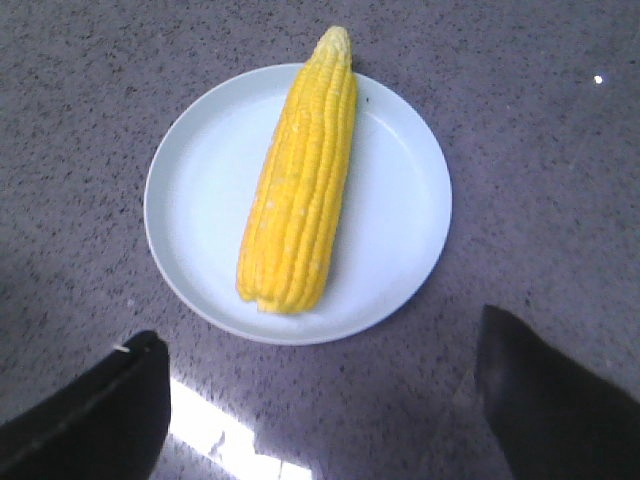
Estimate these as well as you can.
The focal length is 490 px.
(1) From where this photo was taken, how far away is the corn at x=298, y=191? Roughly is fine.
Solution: Approx. 27 cm.
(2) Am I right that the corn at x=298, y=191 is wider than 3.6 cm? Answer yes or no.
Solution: Yes.
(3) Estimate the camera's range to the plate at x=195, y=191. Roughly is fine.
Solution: Approx. 32 cm.
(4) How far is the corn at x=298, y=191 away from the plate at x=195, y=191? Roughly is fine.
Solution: Approx. 8 cm.
